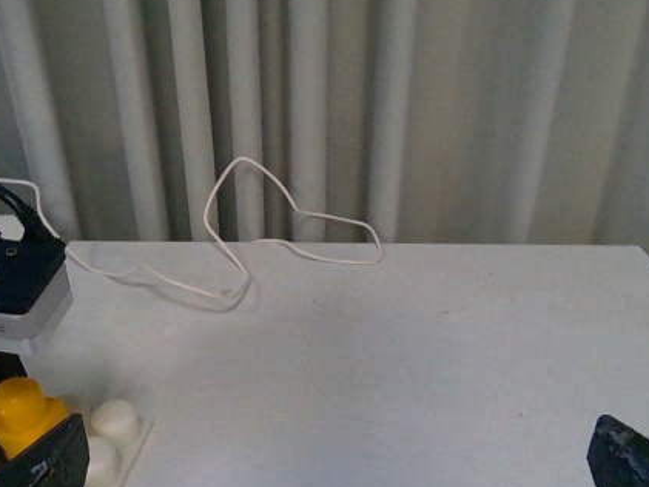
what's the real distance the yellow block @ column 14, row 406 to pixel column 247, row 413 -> 5.7 inches.
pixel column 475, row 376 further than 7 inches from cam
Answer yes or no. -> Yes.
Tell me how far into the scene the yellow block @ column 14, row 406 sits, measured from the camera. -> 11.1 inches.
